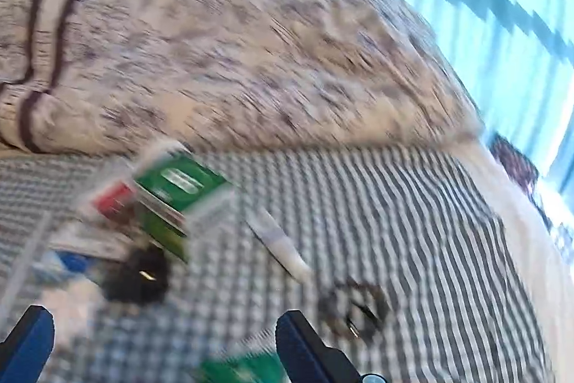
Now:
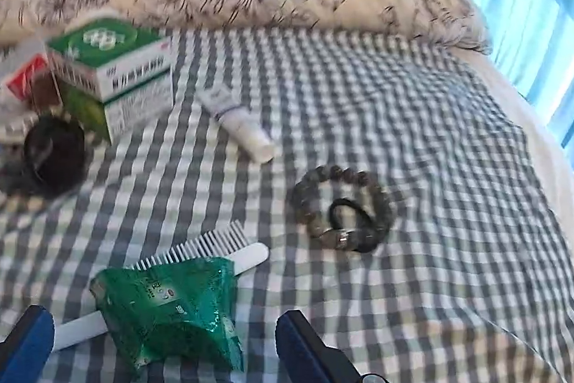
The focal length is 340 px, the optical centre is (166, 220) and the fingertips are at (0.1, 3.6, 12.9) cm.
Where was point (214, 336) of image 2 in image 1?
out of view
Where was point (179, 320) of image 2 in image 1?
out of view
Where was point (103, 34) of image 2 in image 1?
[178, 176]
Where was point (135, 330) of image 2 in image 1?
out of view
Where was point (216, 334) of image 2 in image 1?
out of view
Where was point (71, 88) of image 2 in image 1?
[155, 217]
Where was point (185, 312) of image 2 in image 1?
out of view
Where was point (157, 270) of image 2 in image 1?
[236, 359]
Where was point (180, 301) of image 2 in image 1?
[252, 378]
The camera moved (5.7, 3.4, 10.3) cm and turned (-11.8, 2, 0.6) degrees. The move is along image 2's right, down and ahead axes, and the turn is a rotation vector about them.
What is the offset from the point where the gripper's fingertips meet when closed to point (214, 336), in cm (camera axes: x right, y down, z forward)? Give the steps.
Match in image 1: out of view, so can't triangulate
Depth by eye ≈ 16.0 cm
Right of the camera ≈ 2.4 cm
Down from the camera ≈ 5.7 cm
From the fingertips = (right, down, depth) - fingertips = (2.4, 5.7, 16.0) - (0.1, 3.6, 12.9) = (2.3, 2.1, 3.1) cm
Between the fingers? no
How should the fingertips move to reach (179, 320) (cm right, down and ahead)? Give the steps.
Match in image 1: out of view, so can't triangulate
Depth by eye ≈ 16.0 cm
Right of the camera ≈ 0.6 cm
Down from the camera ≈ 4.9 cm
From the fingertips = (right, down, depth) - fingertips = (0.6, 4.9, 16.0) - (0.1, 3.6, 12.9) = (0.5, 1.3, 3.1) cm
Between the fingers? no
